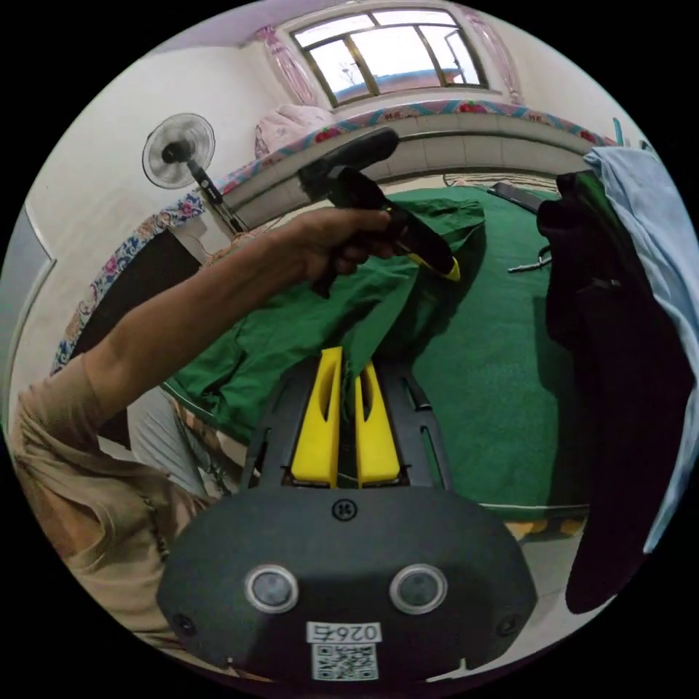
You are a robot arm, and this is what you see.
I want to know how far the spot at pixel x=236, y=207 is from the camera.
167.5 centimetres

Check: the green shirt near x=290, y=328 nearer than 26 centimetres to camera? Answer yes or no.
no

Tell me: the spot at pixel x=453, y=292 or the spot at pixel x=184, y=381, which is nearer the camera?
the spot at pixel x=453, y=292

At what distance from the camera does the spot at pixel x=457, y=254 appear?
38.4 centimetres

